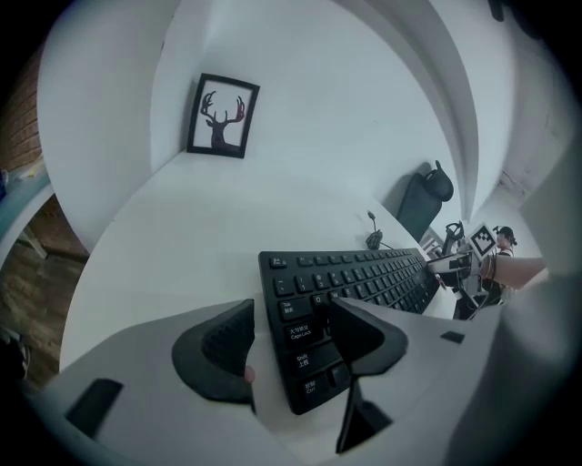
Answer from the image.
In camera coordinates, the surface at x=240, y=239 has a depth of 14.8 centimeters.
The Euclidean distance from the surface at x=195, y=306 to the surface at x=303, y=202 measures 24.3 centimeters.
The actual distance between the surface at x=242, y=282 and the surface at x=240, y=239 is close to 5.2 centimeters.
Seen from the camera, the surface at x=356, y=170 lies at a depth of 51.8 centimeters.
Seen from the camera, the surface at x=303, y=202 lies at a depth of 27.5 centimeters.
